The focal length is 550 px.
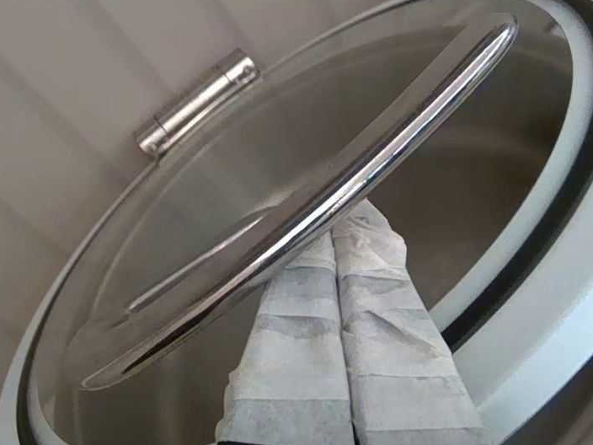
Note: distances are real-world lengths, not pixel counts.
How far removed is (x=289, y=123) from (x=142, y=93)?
13.9 cm

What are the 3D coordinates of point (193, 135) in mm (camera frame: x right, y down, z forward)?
(-77, -64, 408)

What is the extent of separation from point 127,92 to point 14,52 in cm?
8.3

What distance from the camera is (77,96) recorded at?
0.414 metres

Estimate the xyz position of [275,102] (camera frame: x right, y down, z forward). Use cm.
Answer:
(-1.4, -8.1, 37.5)

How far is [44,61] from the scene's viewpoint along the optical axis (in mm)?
396

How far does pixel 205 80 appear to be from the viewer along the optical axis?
17.14 inches

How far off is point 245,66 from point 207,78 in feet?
0.107

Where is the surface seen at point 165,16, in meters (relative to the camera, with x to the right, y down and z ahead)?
(-0.101, -0.159, 0.425)

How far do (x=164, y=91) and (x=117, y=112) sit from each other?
0.041 meters

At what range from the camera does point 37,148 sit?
1.352 feet

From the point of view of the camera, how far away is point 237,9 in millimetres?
448

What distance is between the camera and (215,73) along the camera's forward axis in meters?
0.433

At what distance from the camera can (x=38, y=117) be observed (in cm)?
40.5

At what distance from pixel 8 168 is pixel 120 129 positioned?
0.089m

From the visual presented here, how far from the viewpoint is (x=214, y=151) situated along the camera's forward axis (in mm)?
385

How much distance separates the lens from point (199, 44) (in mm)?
443
